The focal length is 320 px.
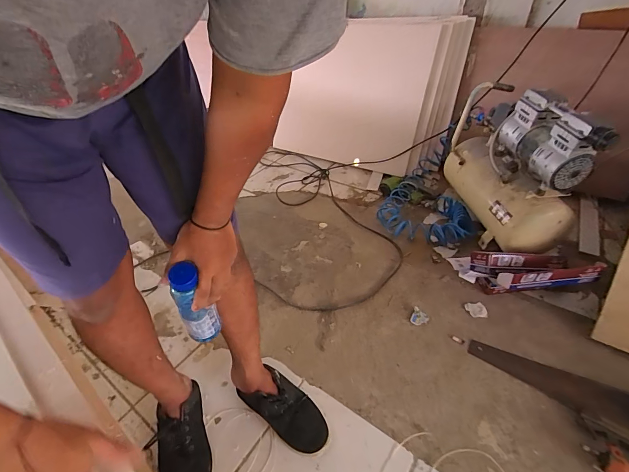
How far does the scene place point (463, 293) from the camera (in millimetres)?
1073

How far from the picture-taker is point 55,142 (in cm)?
37.8

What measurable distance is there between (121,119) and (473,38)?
165.1 cm

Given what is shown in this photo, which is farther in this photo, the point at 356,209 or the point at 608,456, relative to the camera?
the point at 356,209

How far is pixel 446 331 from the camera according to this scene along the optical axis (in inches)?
38.01

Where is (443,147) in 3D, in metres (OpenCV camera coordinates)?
(0.621, -0.424, 1.549)

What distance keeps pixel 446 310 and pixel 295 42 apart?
0.94 m

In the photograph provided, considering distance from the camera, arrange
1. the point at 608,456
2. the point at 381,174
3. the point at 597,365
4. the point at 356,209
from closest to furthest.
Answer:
the point at 608,456
the point at 597,365
the point at 356,209
the point at 381,174

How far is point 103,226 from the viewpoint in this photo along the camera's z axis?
48.5cm

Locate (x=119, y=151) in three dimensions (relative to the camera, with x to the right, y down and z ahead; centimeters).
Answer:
(-27.1, -11.8, 44.9)

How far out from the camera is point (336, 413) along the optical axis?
0.78 metres

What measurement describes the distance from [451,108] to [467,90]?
0.321 feet

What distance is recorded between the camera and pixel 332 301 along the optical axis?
3.478 ft

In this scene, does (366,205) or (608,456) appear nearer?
(608,456)

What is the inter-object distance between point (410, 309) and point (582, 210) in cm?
99.9

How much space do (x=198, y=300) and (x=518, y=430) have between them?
790 mm

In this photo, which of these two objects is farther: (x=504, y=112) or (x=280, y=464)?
(x=504, y=112)

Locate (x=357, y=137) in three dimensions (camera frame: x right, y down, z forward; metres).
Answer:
(0.238, -0.537, 1.755)

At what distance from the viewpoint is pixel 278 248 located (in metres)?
1.27

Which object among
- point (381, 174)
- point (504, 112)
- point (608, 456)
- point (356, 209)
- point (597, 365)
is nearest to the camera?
point (608, 456)

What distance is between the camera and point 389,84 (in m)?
1.66

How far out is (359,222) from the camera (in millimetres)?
1380

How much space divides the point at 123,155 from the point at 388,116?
1463 mm
